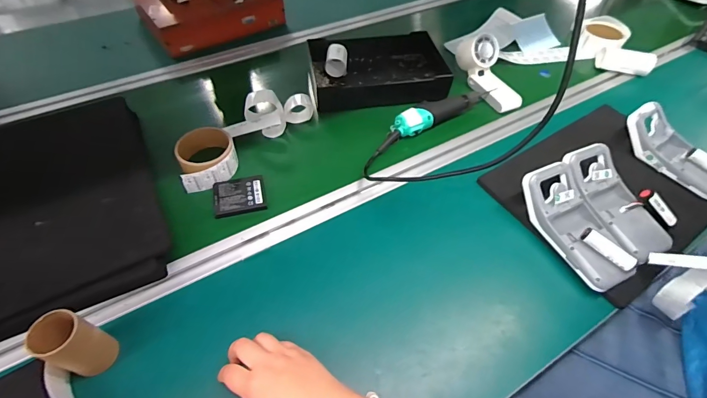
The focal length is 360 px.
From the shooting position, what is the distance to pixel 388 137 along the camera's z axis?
61.8 cm

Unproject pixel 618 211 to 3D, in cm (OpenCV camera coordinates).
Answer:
(37.4, 1.8, 51.3)

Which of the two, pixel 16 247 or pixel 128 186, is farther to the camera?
pixel 128 186

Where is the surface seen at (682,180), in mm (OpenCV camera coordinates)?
(509, -29, 562)

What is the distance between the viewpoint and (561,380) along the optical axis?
55.2cm

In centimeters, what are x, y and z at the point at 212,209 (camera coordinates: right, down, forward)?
(-20.4, 1.5, 52.7)

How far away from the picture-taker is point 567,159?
52.5 centimetres

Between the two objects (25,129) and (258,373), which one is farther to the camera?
(25,129)

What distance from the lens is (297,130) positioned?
640 millimetres

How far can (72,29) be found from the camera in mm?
689

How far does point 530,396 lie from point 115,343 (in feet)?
1.992

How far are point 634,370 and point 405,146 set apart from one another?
0.473m

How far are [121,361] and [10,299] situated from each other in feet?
0.431

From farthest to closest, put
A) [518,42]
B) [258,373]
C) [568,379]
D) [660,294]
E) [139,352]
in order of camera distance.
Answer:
[518,42] > [568,379] > [660,294] > [139,352] > [258,373]

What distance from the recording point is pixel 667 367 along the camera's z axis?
49.3 centimetres

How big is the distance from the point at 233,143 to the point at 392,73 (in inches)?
14.01

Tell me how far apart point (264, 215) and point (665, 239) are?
21.71 inches

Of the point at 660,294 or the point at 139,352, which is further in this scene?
the point at 660,294

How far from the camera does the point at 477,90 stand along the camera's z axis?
0.700 m

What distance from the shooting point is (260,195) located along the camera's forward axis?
53.8 cm

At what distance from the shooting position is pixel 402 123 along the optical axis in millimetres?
614

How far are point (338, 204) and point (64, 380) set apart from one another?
369 mm

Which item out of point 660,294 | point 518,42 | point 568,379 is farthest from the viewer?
point 518,42
